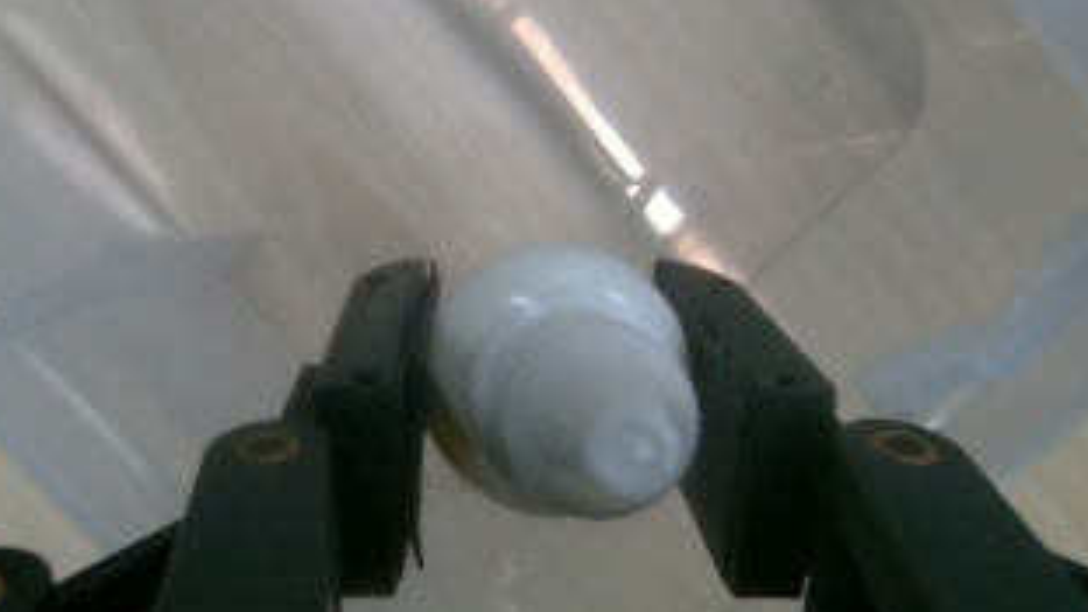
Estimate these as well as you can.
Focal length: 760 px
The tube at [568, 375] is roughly 2.9 centimeters across.
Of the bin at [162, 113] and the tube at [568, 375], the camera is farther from the bin.
